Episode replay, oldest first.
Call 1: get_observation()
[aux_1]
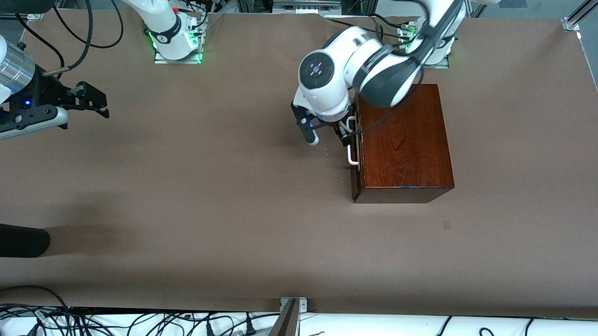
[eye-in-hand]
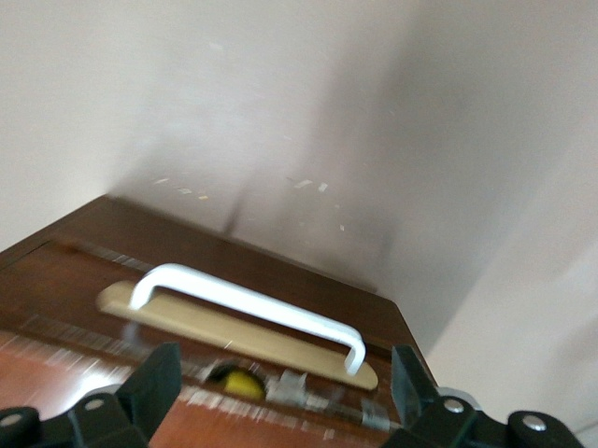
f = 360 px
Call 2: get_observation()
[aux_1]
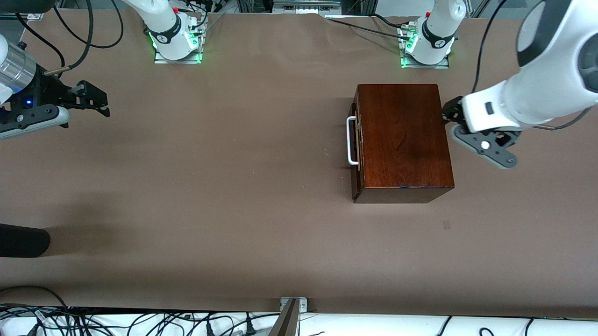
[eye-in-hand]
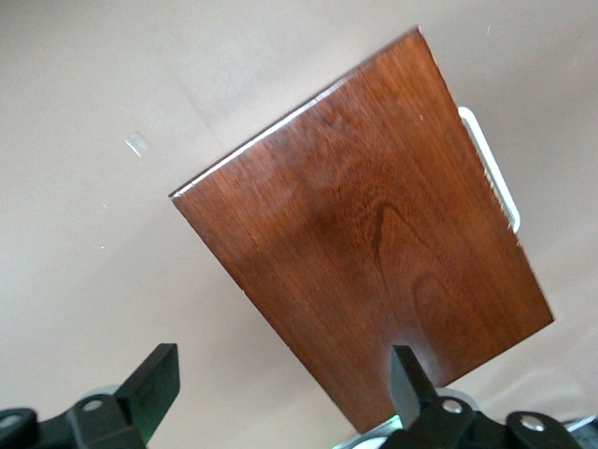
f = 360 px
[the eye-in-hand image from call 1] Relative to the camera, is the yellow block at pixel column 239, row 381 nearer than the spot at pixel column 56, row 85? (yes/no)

yes

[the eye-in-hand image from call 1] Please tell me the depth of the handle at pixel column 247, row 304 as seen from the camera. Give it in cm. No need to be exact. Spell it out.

twenty-four centimetres

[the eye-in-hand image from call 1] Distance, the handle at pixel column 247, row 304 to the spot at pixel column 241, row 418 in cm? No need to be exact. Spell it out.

seven centimetres

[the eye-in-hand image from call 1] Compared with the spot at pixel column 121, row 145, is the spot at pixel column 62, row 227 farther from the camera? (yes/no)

no

